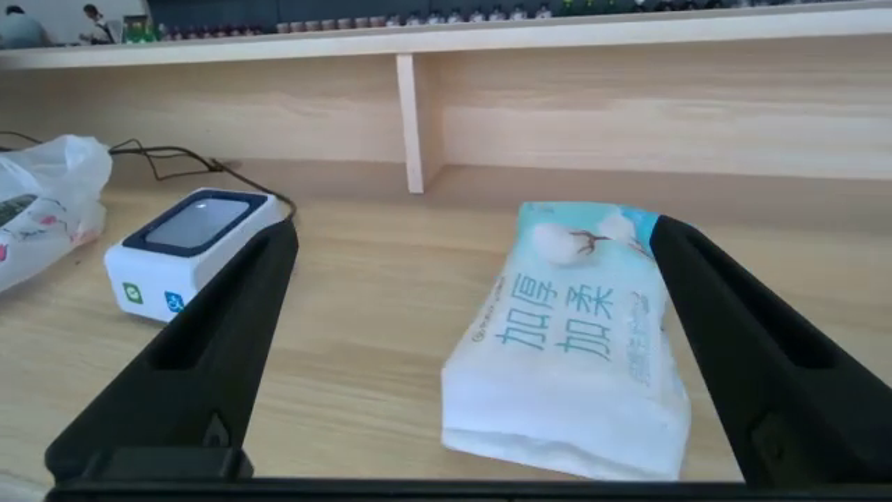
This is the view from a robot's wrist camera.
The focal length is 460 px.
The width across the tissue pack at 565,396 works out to 0.099 m.
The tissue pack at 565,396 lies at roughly 0.195 m from the camera.
